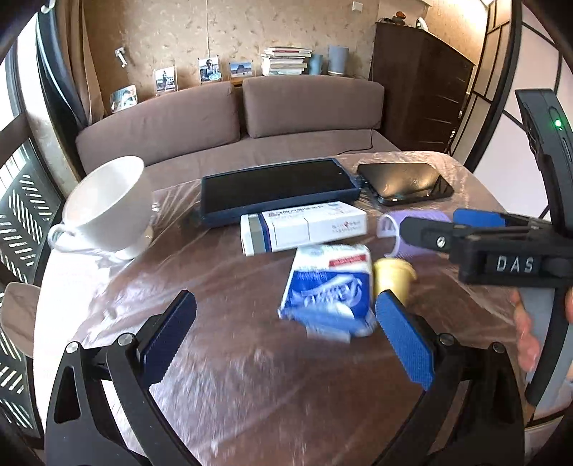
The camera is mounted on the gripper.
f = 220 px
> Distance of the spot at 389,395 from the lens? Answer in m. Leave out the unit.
0.099
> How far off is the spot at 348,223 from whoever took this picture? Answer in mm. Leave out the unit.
140
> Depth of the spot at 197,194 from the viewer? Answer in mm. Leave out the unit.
207
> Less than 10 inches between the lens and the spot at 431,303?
Yes
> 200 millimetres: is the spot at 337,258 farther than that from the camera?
No
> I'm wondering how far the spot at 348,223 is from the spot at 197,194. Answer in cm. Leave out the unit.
15.0
